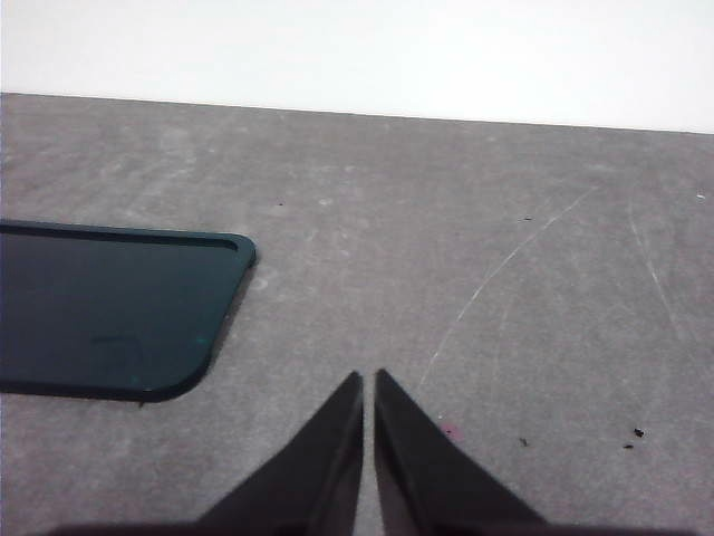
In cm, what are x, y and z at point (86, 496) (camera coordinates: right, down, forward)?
(-12.0, 9.9, 21.7)

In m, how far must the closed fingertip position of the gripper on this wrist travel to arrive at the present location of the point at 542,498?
0.147

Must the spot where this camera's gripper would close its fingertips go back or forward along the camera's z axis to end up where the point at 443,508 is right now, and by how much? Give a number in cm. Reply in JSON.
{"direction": "back", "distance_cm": 5.4}

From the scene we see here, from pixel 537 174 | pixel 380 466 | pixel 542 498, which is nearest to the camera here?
pixel 380 466

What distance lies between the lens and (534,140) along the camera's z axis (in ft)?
2.062

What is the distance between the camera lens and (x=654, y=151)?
614mm

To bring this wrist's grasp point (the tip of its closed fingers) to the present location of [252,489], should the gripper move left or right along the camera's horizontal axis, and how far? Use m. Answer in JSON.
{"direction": "left", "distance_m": 0.018}

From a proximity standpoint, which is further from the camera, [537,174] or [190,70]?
[190,70]

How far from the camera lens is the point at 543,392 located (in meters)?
0.277

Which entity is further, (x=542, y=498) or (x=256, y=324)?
(x=256, y=324)

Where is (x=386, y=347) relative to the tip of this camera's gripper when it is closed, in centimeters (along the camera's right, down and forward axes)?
(1.1, 1.9, 17.9)

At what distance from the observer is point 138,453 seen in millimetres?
235

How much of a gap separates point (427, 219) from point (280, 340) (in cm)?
19.5

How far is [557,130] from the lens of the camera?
26.23 inches

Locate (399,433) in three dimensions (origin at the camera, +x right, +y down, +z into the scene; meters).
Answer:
(0.006, 0.030, 0.090)

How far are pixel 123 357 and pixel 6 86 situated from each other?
0.622 meters

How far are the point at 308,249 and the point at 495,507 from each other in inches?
13.13

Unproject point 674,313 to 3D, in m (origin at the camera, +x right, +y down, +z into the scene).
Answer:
(0.209, 0.032, 0.343)

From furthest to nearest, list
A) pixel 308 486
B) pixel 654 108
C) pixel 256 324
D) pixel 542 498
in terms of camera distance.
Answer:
pixel 654 108
pixel 256 324
pixel 542 498
pixel 308 486

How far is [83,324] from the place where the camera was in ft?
0.996

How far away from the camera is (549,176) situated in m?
0.533

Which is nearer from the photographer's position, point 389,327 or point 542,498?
point 542,498

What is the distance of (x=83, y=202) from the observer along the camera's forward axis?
0.439 metres

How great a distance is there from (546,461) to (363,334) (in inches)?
4.86

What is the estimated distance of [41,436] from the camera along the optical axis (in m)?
0.241

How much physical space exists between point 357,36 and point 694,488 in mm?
581

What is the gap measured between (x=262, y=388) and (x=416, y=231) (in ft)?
0.669
